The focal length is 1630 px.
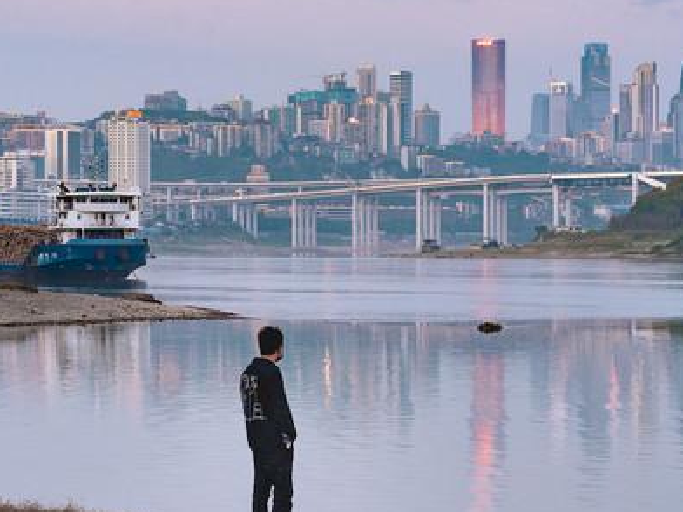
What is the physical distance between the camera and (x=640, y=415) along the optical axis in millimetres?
40890

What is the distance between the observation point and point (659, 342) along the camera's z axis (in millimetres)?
68331

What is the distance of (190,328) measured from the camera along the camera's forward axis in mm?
76360

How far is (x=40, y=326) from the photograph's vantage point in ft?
251

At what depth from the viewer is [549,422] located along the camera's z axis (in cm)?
3908

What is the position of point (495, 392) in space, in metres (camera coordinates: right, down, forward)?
(4.30, 3.86, 46.22)

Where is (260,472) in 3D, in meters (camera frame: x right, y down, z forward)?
(-0.88, 2.36, 17.66)

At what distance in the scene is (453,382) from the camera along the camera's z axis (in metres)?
49.4

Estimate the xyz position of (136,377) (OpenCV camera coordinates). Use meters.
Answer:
(-6.31, 3.73, 49.91)

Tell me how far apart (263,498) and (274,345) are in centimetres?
237

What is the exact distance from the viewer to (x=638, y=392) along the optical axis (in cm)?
4680

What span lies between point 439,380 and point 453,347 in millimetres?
14764

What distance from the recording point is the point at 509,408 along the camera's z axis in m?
42.2

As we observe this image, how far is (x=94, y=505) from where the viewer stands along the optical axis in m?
24.9
